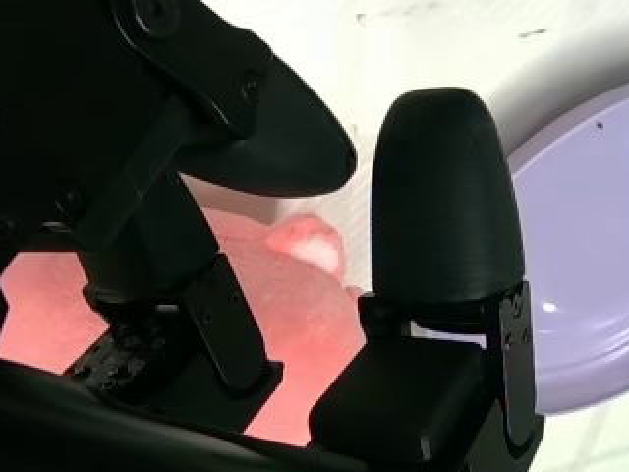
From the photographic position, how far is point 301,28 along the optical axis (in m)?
0.254

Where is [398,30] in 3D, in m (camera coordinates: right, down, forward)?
(0.028, -0.067, 0.262)

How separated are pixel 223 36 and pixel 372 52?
0.579ft

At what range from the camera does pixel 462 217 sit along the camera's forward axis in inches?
4.72

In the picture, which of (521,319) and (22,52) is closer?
(22,52)

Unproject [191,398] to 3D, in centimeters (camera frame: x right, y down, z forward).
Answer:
(-2.0, 2.7, 12.9)

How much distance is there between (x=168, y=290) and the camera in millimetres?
128

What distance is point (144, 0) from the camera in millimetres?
86

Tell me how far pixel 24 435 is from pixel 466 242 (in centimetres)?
7.6

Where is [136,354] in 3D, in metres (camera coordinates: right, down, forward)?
(-0.028, 0.019, 0.127)

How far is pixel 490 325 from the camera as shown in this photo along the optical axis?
4.81 inches

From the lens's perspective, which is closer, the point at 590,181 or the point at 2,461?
the point at 2,461

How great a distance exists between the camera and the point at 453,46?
0.887 feet

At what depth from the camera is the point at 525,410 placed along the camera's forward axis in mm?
130

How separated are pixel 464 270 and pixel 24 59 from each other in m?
0.069

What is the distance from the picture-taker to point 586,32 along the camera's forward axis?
28.1cm

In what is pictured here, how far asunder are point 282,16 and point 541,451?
32.9 centimetres

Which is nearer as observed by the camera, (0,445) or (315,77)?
(0,445)

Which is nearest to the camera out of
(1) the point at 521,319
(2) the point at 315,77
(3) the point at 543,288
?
(1) the point at 521,319

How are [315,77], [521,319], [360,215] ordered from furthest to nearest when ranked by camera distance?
[360,215]
[315,77]
[521,319]

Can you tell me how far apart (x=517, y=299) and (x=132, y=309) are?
0.209 ft

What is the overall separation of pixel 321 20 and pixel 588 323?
0.718 ft

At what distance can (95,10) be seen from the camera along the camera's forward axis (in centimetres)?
8.4
